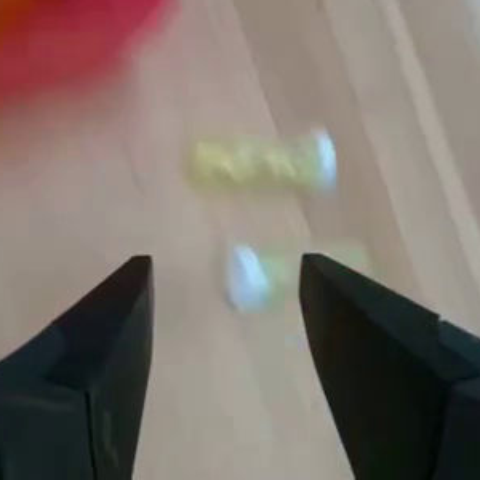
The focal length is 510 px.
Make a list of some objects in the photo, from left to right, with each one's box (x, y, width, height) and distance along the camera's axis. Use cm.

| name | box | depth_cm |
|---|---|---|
| small yellow bottle | [190, 130, 148, 60] | 25.6 |
| small yellow bottle | [227, 240, 144, 74] | 24.3 |

